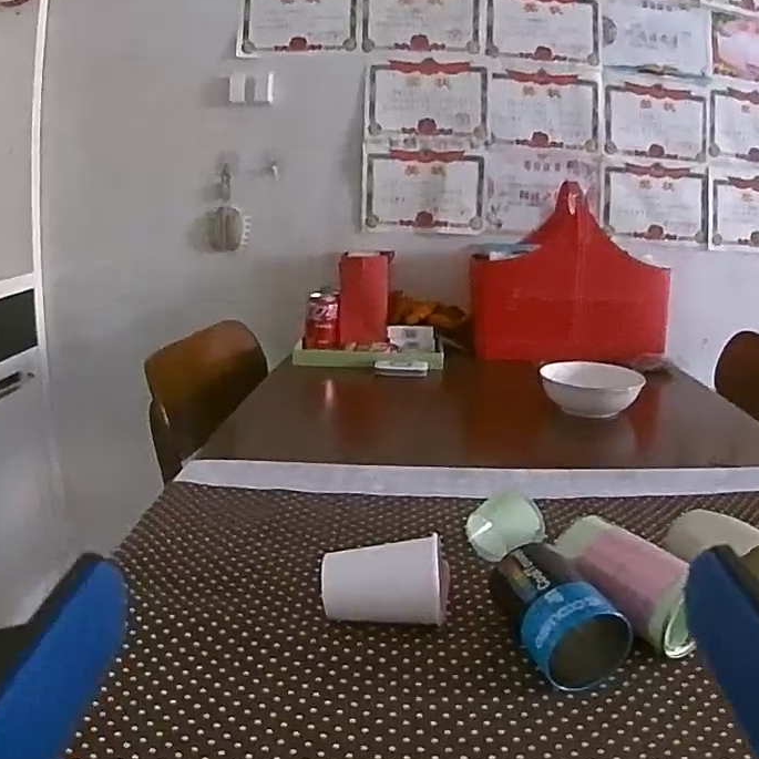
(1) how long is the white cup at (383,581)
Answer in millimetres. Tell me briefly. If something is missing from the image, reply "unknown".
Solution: Estimated 95 millimetres.
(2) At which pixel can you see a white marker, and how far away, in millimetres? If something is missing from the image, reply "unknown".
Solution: unknown
